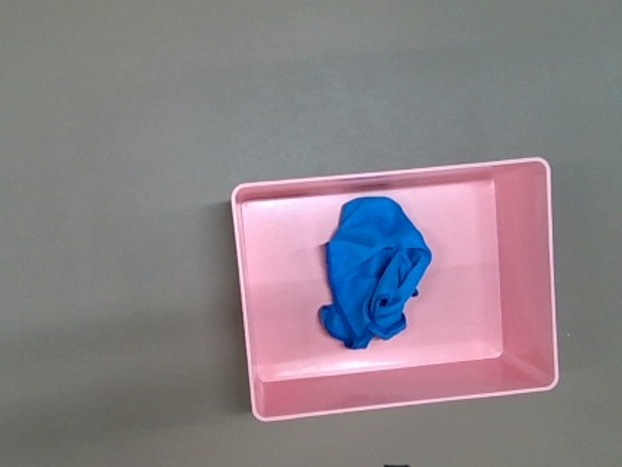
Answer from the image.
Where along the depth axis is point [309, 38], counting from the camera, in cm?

roughly 65 centimetres

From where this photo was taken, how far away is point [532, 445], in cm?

roughly 70 centimetres

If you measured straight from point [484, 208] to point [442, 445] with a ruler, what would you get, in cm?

roughly 29 centimetres

